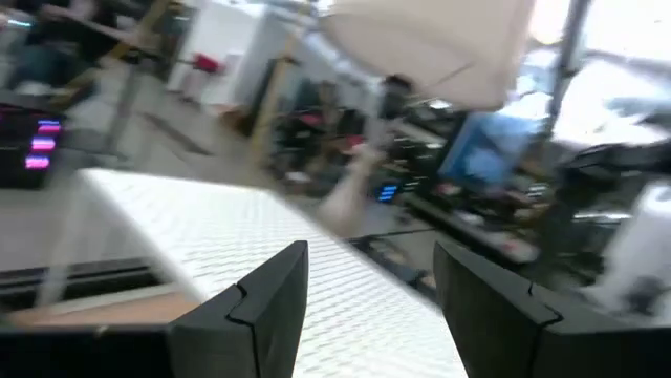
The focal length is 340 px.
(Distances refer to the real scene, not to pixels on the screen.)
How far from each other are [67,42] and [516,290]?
3.102 m

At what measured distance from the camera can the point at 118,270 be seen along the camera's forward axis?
0.359 m

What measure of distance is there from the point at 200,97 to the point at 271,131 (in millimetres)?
1427

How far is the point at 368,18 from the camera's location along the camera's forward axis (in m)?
0.340

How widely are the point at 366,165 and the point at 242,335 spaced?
40.7 centimetres

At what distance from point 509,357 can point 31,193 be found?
8.385 feet

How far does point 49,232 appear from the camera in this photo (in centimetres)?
168.7

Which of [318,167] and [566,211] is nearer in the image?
[566,211]

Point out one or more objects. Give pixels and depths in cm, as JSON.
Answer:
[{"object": "white perforated platform", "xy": [262, 242], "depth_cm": 29.5}]

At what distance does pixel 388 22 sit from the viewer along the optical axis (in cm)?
32.8

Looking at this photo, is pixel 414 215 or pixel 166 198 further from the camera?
pixel 414 215

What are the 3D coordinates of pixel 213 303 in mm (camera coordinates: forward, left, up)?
(65, 24, -21)

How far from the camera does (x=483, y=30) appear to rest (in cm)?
32.5

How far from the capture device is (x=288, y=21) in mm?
4911

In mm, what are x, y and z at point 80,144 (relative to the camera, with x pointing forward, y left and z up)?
(2572, 1978, 371)

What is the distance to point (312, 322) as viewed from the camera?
218mm

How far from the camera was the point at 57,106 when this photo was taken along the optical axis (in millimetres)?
1980

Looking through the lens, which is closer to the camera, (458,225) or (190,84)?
(458,225)
